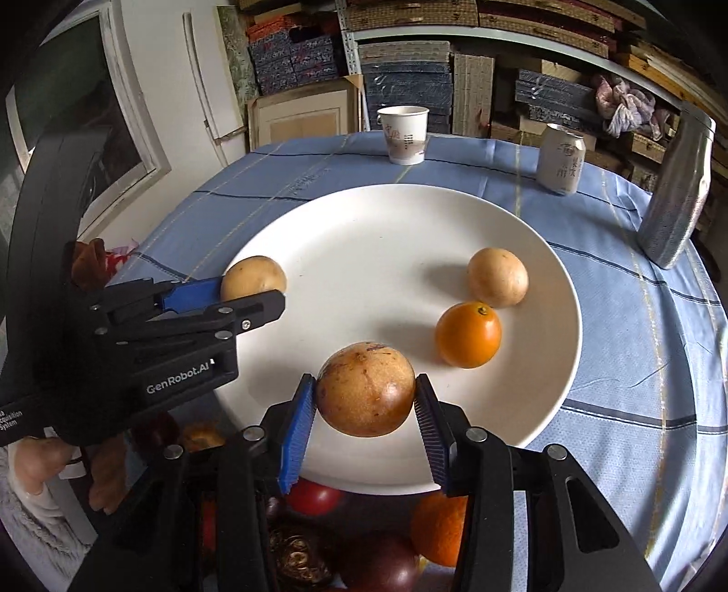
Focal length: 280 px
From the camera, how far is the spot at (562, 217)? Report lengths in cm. Close to 25.7 centimetres.
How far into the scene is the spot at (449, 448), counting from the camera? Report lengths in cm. Somewhere near 6.9 centimetres.
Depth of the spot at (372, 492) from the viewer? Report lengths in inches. 3.9 inches, roughly.
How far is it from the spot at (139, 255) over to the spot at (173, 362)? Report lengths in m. Somewhere around 0.395 metres.
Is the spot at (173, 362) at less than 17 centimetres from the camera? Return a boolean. true
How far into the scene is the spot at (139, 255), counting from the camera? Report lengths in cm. Estimated at 32.4 centimetres.
